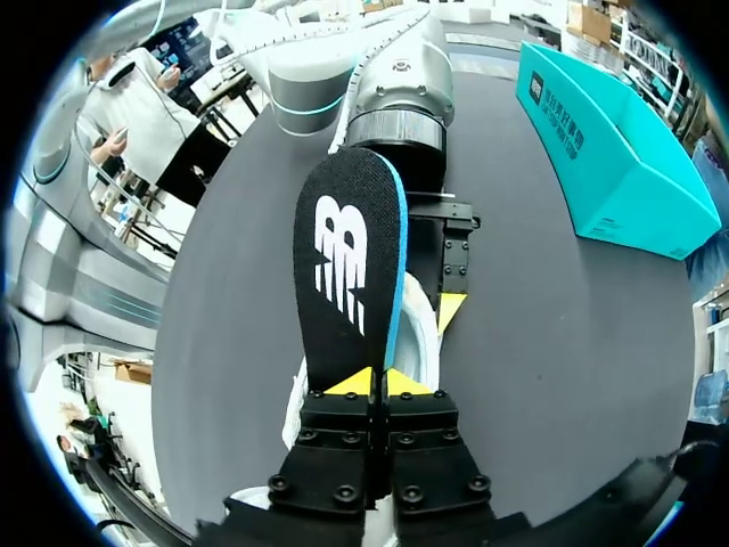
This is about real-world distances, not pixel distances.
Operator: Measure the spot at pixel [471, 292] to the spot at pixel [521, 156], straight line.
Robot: 229 mm.
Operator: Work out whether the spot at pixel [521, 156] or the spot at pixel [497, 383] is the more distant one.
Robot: The spot at pixel [521, 156].
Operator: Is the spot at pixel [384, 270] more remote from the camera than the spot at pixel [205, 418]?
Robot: No.
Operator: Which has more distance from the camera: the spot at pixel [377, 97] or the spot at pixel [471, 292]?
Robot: The spot at pixel [471, 292].
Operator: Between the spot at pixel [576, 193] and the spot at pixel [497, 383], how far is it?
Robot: 242 mm.
